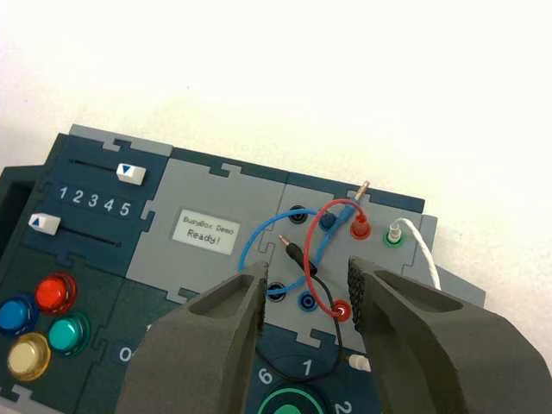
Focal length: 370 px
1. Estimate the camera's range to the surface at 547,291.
298 millimeters
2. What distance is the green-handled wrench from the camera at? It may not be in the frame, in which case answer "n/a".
n/a
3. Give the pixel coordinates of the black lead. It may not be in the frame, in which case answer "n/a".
315,274
